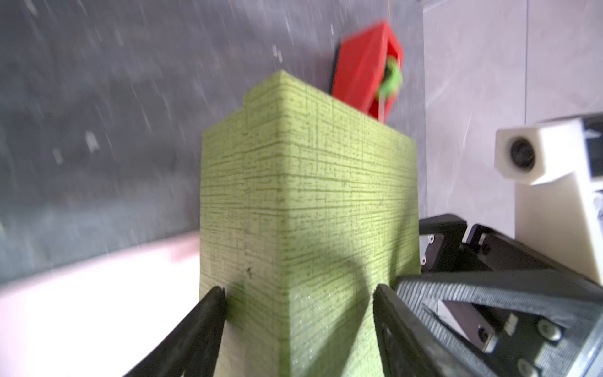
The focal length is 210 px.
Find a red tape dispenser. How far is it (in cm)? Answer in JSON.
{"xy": [365, 71], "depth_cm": 23.1}
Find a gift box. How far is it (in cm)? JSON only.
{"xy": [310, 195], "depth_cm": 7.0}
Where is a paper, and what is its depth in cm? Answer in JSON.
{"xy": [82, 310], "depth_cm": 12.5}
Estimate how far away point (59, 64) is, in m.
0.116
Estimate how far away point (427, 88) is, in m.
0.580
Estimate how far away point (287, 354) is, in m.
0.063
